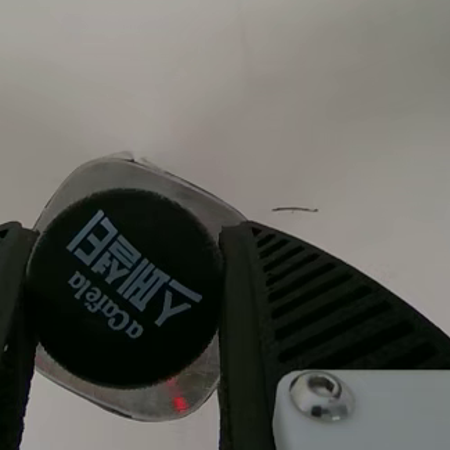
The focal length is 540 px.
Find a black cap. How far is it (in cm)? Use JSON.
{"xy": [123, 273], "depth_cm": 10.6}
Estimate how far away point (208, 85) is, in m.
0.282
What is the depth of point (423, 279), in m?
0.268
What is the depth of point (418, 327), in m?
0.086
